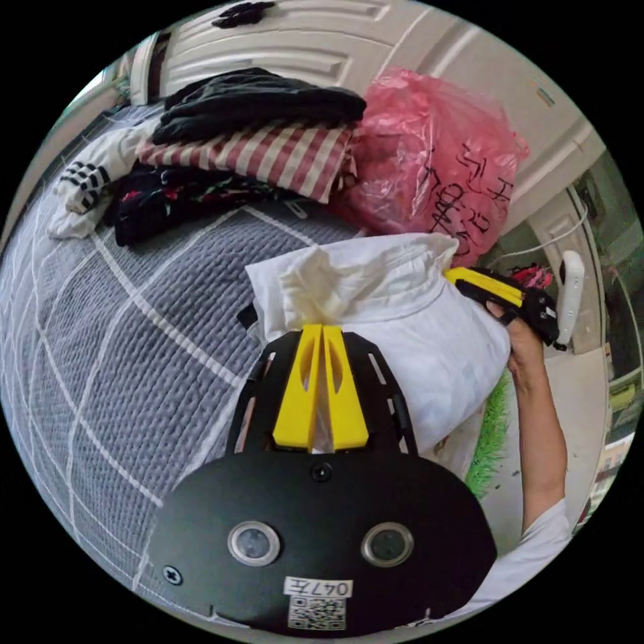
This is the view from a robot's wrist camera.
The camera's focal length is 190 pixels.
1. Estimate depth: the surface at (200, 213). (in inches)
Roughly 9.4 inches.
